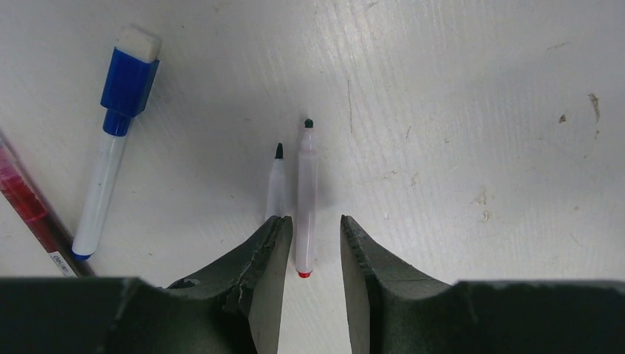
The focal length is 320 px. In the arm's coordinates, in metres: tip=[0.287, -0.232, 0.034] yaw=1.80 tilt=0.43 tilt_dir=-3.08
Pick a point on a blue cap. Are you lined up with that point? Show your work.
Blue cap: at (131, 73)
Going straight down, the gripper lands at: (311, 205)
Offset right in the picture ≈ -0.068 m
Offset up in the picture ≈ 0.066 m
Picture right, in the arm's axes = (cos(yaw), sin(yaw)) = (cos(1.80), sin(1.80)) = (-0.227, 0.974)
Picture up, in the arm's axes = (-sin(yaw), cos(yaw)) = (-0.974, -0.227)
Move = offset right × picture right + offset up × picture up = -0.068 × (-0.227, 0.974) + 0.066 × (-0.974, -0.227) = (-0.049, -0.081) m
Goal = tip + move = (0.287, -0.232) + (-0.049, -0.081) = (0.238, -0.313) m
Length of the move = √((-0.049)² + (-0.081)²) = 0.095 m
Lined up (within 0.02 m)? 0.095 ≥ 0.02, so no
